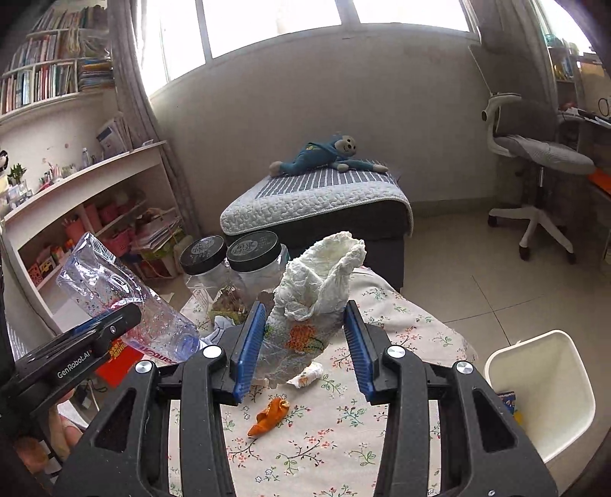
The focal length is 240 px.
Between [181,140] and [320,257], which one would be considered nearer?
[320,257]

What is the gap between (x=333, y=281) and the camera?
10.6 centimetres

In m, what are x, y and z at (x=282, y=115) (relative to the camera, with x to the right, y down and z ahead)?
(-0.117, -0.675, 1.043)

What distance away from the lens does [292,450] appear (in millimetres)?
221

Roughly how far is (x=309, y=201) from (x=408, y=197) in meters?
0.799

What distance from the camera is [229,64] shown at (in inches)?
35.73

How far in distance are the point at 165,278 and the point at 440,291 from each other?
138.1 centimetres

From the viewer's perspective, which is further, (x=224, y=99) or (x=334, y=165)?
(x=224, y=99)

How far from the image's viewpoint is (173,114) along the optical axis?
41.70 inches

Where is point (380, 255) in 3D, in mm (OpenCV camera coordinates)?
(220, 17, 670)

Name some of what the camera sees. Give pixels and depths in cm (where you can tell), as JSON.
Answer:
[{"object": "bin", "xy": [542, 386]}, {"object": "tissue wad", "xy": [317, 283], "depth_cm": 10.8}]

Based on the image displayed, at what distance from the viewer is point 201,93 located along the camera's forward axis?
0.992 metres

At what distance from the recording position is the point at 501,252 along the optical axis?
0.790 m

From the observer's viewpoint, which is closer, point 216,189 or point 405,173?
point 405,173

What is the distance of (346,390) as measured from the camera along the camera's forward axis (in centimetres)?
28.8

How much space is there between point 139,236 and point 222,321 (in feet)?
3.338

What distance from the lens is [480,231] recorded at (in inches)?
37.50

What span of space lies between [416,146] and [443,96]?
33.5cm
